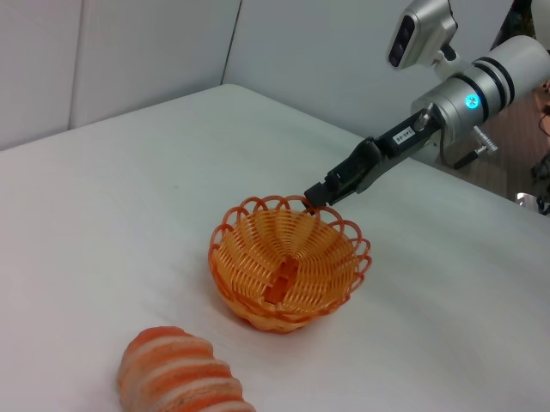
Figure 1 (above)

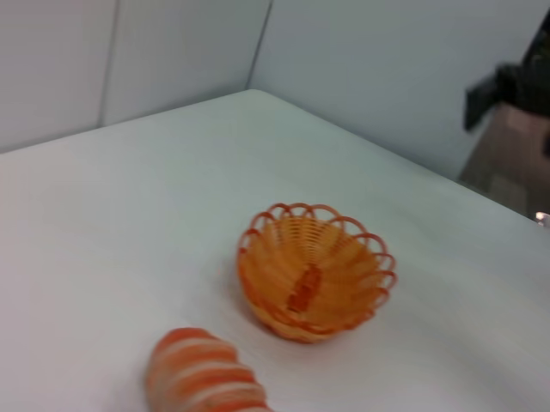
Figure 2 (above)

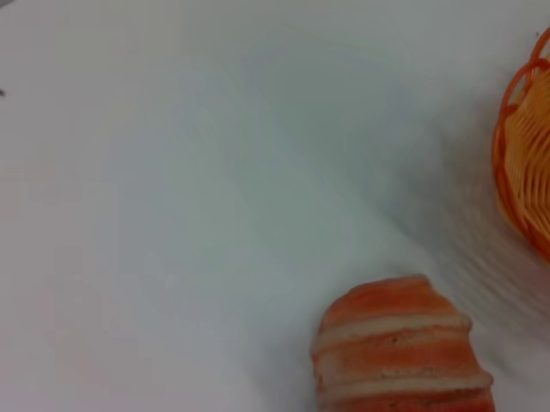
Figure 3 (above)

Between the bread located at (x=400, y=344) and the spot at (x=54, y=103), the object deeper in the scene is the spot at (x=54, y=103).
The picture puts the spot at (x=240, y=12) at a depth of 0.316m.
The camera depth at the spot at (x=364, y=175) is 0.266m.
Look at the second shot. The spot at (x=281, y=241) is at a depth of 0.469m.
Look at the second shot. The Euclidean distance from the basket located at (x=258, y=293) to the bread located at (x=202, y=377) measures 0.114m.
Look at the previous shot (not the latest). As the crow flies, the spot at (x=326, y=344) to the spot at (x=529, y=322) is 0.256m.
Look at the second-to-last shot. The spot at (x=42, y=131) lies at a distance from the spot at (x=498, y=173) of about 2.846m.
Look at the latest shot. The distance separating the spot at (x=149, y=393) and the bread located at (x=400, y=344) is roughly 0.105m.
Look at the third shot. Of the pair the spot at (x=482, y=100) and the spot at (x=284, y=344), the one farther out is the spot at (x=482, y=100).
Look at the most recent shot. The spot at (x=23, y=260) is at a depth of 0.245m.
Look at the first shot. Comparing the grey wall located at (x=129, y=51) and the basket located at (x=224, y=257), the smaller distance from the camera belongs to the basket.
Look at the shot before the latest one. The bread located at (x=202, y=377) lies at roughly 0.287m from the camera.
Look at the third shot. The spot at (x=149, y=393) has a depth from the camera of 0.217m.
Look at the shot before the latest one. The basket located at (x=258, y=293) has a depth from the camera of 0.394m.
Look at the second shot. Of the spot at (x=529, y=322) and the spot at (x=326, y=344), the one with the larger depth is the spot at (x=529, y=322).
